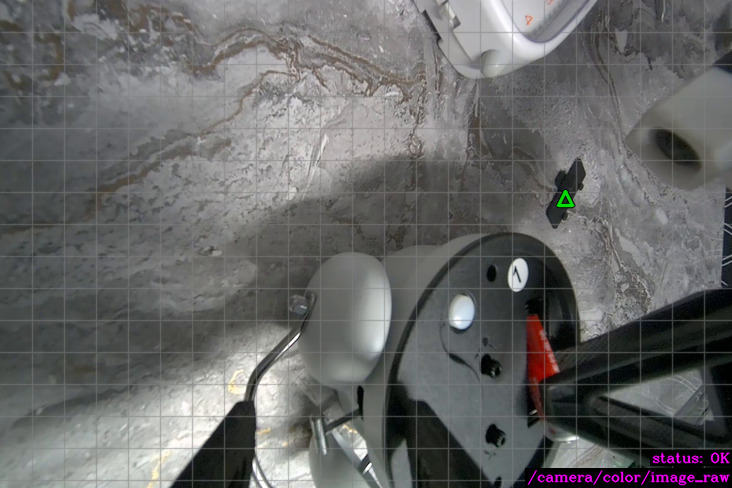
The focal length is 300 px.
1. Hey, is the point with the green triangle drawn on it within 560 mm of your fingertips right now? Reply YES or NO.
YES
